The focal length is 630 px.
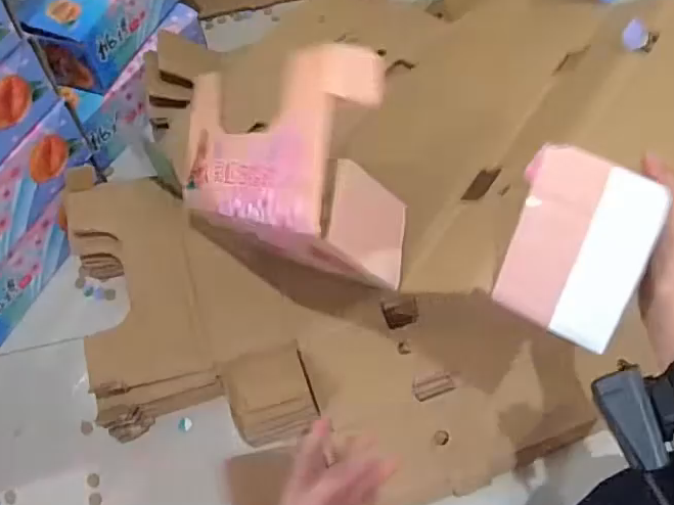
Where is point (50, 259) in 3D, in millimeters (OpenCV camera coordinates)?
(-357, 5, 721)

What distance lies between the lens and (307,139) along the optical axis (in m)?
0.426

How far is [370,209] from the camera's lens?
48.4 cm

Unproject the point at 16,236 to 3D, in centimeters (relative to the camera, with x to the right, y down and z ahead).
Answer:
(-36.9, -2.2, 65.0)

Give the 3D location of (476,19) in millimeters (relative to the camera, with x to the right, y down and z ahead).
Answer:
(177, -314, 787)

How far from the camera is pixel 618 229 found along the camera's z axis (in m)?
0.331

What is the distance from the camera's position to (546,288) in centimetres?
36.4

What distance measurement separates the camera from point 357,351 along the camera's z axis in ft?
2.010

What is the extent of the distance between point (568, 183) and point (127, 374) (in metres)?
0.464

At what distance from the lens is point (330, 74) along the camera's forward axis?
41.3 cm

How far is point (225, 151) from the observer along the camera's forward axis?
1.785 ft

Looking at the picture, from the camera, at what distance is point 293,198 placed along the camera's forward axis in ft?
1.471

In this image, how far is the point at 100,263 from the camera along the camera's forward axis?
69.5 centimetres
